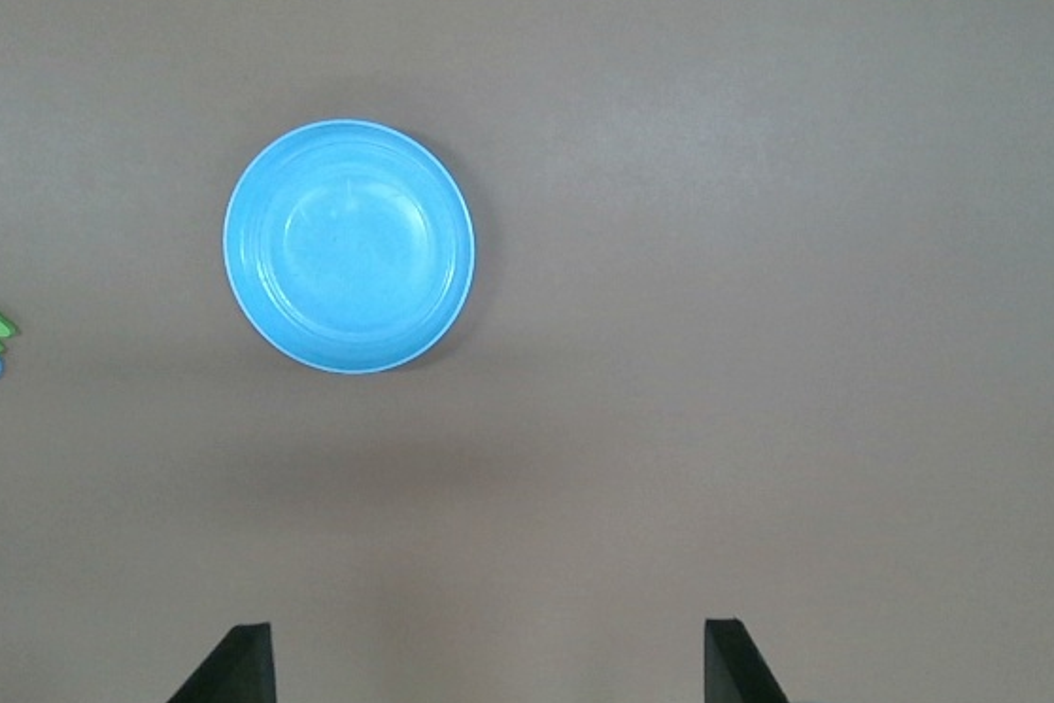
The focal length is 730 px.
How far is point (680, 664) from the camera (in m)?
0.663
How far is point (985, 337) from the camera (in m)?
0.602
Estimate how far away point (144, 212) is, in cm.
59.6
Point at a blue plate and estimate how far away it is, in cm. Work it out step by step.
Pixel: (350, 233)
Opposite edges: (349, 121), (349, 373)
Span in pixels = 373 - 121 = 252 px
Actual span ≈ 19.7 cm
Depth = focal length × actual span / span in pixels = 730 × 19.7 / 252 = 57.1 cm
